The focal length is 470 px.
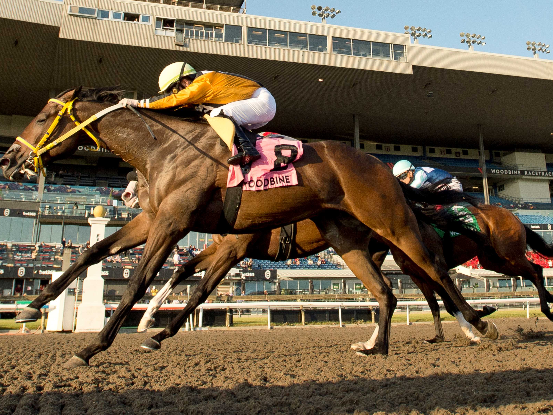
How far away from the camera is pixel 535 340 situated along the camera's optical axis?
20.1 ft

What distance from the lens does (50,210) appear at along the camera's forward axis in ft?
85.9

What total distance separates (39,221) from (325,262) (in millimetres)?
16273

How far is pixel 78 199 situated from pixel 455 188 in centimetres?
2538

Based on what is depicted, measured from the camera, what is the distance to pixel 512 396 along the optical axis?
106 inches

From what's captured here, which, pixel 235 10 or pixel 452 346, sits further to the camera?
pixel 235 10

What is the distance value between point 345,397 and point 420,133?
37.1m

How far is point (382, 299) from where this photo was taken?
4386 mm

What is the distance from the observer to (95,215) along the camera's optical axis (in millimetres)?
8971

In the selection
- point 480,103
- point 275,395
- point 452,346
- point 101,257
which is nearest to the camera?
point 275,395

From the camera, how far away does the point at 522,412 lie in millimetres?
2353

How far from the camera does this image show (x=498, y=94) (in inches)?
1184

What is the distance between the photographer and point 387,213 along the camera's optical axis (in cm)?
397

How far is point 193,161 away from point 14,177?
1572mm

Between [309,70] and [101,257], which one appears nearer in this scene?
[101,257]

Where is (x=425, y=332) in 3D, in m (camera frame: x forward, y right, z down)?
(8.35, 2.63, 2.20)

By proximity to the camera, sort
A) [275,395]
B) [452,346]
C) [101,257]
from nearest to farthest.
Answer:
1. [275,395]
2. [101,257]
3. [452,346]

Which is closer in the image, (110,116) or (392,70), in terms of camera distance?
(110,116)

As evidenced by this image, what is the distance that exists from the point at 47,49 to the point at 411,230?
2445cm

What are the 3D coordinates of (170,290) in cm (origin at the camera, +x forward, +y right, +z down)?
(495, -113, 88)

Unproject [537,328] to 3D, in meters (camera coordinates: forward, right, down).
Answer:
(8.42, 4.61, 2.14)

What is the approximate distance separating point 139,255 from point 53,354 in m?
17.5

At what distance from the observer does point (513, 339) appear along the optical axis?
623 centimetres
